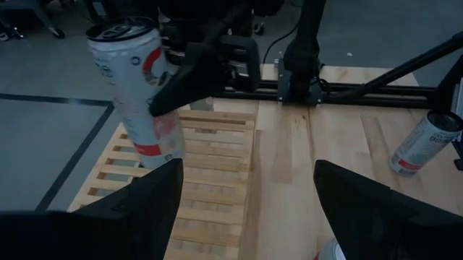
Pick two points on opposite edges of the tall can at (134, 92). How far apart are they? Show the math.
Actual span ≈ 5.2 cm
Edges: (112, 101), (168, 79)
Apparent span = √((168 − 112)² + (101 − 79)²) = 60 px
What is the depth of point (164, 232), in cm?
8.3
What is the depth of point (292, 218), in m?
0.476
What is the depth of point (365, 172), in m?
0.533
